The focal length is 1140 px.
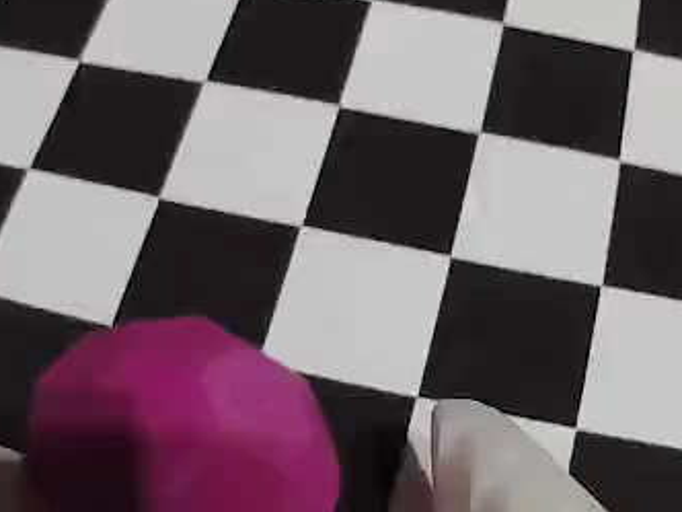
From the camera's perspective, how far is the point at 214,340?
11.1 centimetres

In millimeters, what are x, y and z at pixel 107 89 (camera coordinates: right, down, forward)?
(-34, -24, 162)

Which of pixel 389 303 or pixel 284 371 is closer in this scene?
pixel 284 371

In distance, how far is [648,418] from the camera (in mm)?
134

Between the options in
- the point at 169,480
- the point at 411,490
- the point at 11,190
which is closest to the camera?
the point at 169,480

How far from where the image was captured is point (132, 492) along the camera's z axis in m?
0.10

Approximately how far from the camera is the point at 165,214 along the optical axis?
0.15 meters

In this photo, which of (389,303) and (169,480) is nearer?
(169,480)

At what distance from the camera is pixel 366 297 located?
0.473 feet

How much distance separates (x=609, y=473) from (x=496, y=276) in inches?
1.18

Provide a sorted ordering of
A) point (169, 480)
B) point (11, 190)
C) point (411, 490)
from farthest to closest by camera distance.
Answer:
1. point (11, 190)
2. point (411, 490)
3. point (169, 480)

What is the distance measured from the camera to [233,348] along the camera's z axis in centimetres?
11.1

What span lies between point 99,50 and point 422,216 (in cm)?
5.6

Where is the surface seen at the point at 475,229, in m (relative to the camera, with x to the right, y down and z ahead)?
(0.018, -0.004, 0.148)

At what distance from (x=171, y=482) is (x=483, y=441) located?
31 mm

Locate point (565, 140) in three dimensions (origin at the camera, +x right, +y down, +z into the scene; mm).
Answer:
(31, -16, 155)

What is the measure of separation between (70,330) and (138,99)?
0.122ft

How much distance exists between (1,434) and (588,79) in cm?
9.6

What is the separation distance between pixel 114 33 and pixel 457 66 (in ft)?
0.17

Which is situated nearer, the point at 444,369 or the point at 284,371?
the point at 284,371

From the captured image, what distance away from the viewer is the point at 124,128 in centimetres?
15.8

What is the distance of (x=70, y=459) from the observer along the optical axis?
0.345 feet

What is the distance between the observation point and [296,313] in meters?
0.14
